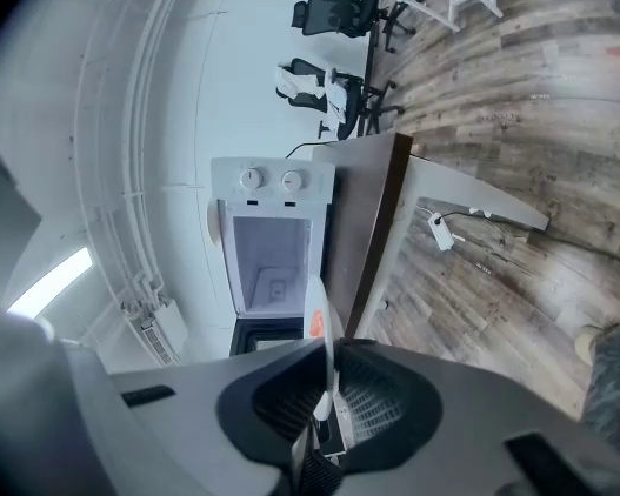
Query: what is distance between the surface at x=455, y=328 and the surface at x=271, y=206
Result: approximately 40.8 inches
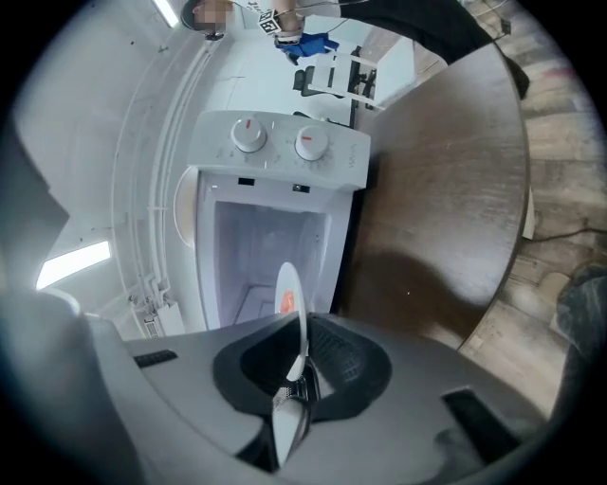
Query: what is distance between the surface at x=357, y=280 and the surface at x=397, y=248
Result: approximately 3.5 inches
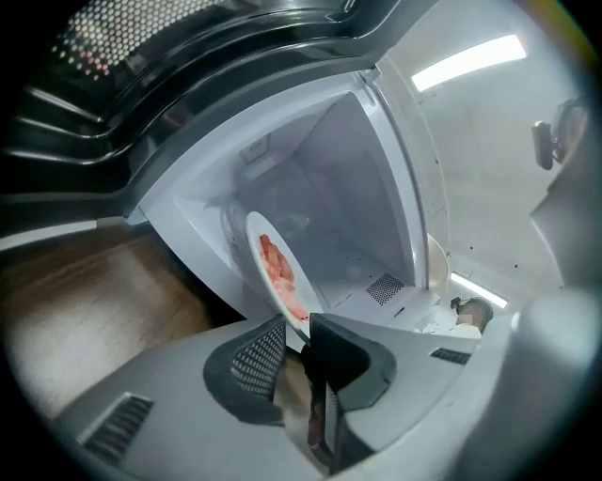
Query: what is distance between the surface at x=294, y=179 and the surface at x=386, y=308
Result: approximately 12.9 inches
